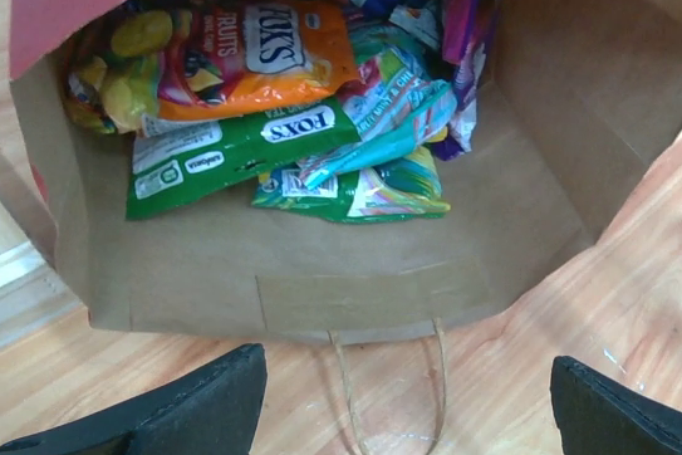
1. With respect to the gripper, is the loop handle located on the left or on the right?
left
2. With respect to the gripper, is the green packet near (225,150) located on the left or on the right?
left
3. With respect to the gripper, is the orange packet near (263,52) located on the left or on the right?
left
4. If the hand keeps moving straight where it points, how far until the fingertips are level with the loop handle? (in metres)
0.06 m
